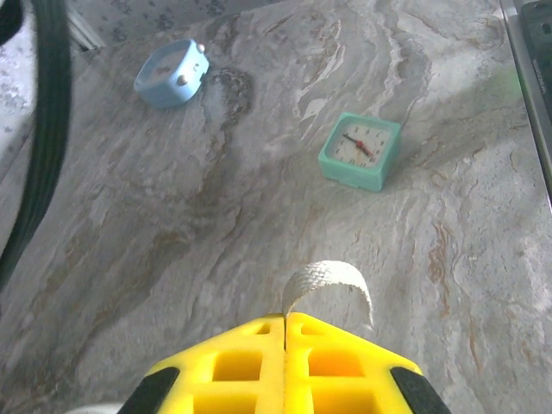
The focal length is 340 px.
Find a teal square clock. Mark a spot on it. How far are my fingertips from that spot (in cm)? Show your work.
Where the fingertips would meet: pixel (284, 334), depth ~ 9.3 cm
Teal square clock: pixel (359, 151), depth ~ 30.4 cm
Ahead = object depth - fingertip depth = 30.4 - 9.3 = 21.1 cm
Right of the fingertips ~ 7.0 cm
Down from the fingertips ~ -8.5 cm
Straight-line distance = sqrt(ahead**2 + right**2 + down**2) = sqrt(21.1**2 + 7.0**2 + (-8.5)**2) = 23.8 cm
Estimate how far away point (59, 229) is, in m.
0.432
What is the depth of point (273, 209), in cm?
34.2
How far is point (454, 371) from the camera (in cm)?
23.2
